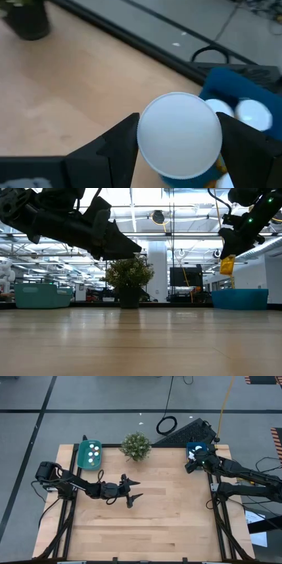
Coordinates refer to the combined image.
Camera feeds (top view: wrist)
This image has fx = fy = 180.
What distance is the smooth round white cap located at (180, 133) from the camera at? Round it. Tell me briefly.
The smooth round white cap located at (180, 133) lies at roughly 4 in from the camera.
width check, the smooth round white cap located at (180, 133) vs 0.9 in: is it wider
yep
